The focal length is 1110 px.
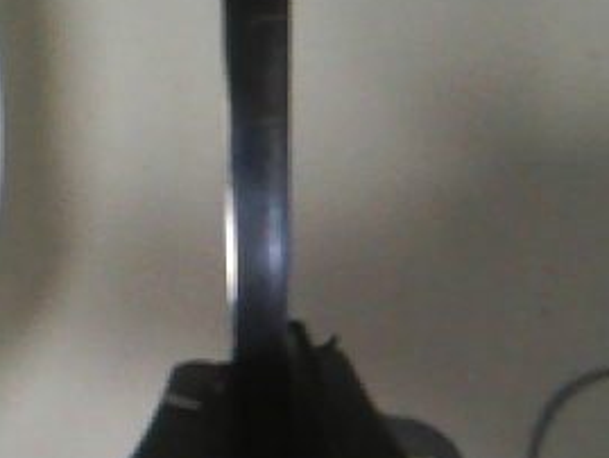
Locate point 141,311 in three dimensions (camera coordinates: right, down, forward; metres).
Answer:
(-0.027, 0.014, 0.185)

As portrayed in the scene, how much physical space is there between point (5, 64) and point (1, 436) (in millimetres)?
63

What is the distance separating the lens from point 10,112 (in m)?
0.18

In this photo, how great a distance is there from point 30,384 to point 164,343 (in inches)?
0.94

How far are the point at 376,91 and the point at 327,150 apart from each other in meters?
0.01

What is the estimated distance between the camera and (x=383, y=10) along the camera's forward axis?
178mm

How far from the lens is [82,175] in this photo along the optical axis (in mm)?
184

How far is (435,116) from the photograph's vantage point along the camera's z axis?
0.589 feet

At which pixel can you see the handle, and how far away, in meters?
[256,32], 0.092 meters

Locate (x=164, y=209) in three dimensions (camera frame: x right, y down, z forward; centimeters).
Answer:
(-2.3, -0.3, 18.3)

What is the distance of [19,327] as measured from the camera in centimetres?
18.7

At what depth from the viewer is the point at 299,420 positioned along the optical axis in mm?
100

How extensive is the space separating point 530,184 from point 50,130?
79mm

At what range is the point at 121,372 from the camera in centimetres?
18.7

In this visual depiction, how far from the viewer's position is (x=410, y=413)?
7.28 inches
